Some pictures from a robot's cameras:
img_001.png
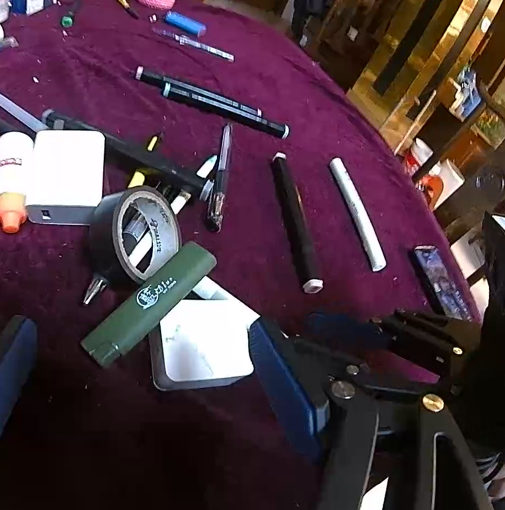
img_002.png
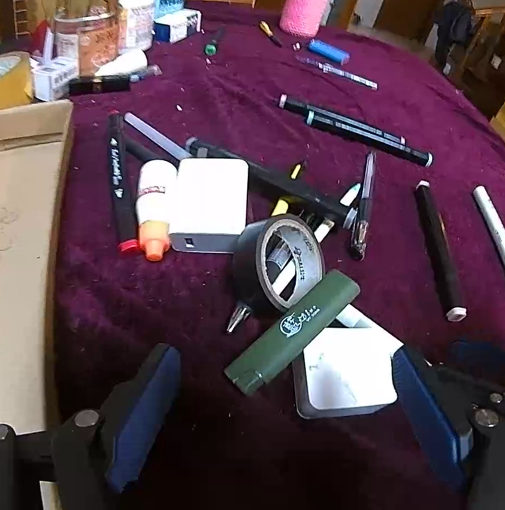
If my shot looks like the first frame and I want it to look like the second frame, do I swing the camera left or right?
left

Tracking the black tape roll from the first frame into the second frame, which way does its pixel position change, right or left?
right

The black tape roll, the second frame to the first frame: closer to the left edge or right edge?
left edge

